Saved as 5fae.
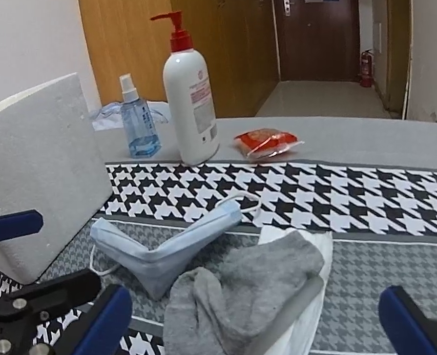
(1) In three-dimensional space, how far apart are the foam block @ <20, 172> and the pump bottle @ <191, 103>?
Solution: 209 mm
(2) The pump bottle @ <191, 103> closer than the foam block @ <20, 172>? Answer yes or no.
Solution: no
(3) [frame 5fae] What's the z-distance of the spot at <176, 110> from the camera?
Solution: 358 mm
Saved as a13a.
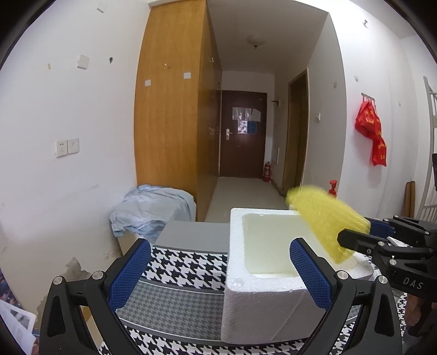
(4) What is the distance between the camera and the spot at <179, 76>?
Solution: 1127 mm
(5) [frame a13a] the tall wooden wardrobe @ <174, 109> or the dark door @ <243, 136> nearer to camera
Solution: the tall wooden wardrobe
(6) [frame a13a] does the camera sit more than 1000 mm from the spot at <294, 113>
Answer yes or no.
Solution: yes
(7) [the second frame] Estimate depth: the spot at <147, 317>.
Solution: 212 mm
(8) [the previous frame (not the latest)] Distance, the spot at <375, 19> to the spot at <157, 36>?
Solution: 2642 mm
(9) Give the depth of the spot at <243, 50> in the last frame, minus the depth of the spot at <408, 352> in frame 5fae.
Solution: 2051 mm
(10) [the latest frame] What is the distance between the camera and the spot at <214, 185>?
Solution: 2991 mm
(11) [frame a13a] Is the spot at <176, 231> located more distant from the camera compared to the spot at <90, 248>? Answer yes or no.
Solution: no
